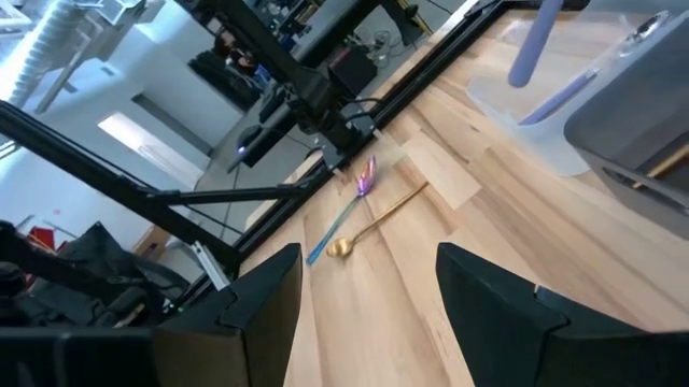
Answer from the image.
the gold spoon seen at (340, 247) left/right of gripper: Left
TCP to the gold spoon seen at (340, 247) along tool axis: 13.8in
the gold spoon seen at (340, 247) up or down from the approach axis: Down
